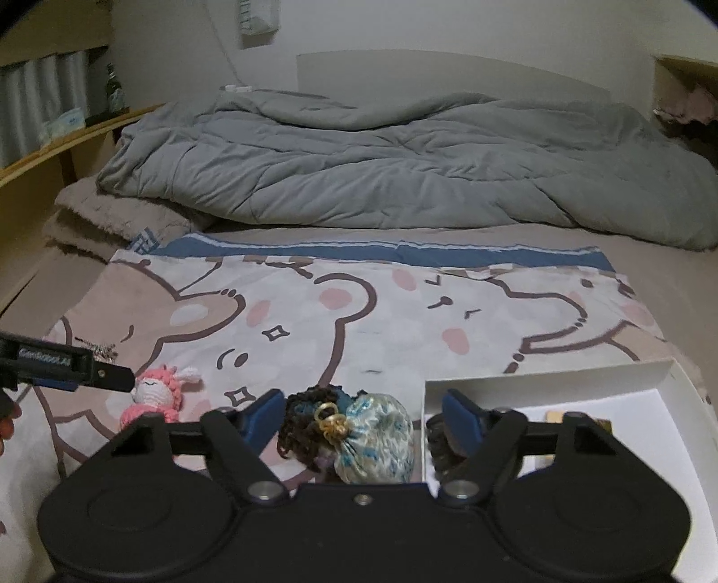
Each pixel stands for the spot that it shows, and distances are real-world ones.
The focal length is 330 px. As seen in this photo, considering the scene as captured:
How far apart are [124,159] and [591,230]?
1074 mm

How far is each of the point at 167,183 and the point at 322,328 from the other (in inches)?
20.18

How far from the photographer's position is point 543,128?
76.4 cm

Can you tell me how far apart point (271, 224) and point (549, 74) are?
43.05 inches

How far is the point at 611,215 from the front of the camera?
61.1 cm

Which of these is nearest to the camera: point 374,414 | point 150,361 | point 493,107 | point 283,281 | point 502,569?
point 502,569

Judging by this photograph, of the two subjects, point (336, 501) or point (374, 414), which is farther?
point (374, 414)

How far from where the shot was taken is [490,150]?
66.7cm

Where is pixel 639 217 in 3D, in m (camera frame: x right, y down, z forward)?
(0.675, -0.231, 0.597)

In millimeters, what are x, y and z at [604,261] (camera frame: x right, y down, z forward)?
(453, -94, 516)

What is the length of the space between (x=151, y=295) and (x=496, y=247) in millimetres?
621

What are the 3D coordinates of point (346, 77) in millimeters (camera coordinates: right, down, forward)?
(-69, -797, 937)

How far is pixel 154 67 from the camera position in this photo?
869 millimetres

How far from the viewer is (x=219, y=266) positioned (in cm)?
52.3

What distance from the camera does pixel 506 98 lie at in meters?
0.906

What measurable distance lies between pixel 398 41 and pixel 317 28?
0.282 meters

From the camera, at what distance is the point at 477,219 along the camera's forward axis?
65.2 centimetres

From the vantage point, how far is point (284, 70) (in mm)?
931

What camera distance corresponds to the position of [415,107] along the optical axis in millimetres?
853

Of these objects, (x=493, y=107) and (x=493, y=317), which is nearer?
(x=493, y=317)

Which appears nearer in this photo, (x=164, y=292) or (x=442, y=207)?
(x=164, y=292)

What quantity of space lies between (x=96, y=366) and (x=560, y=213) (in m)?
0.821

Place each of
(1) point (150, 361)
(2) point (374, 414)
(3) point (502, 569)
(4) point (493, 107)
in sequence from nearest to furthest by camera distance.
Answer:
1. (3) point (502, 569)
2. (2) point (374, 414)
3. (1) point (150, 361)
4. (4) point (493, 107)
